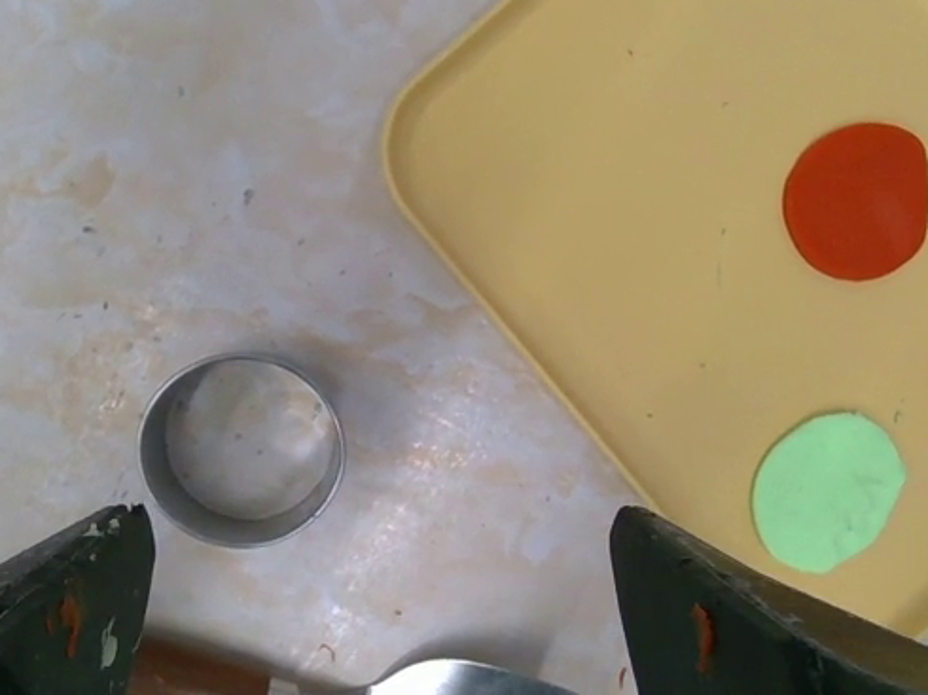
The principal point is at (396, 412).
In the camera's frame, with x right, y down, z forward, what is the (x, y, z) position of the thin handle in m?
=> (-0.079, 0.101, 0.307)
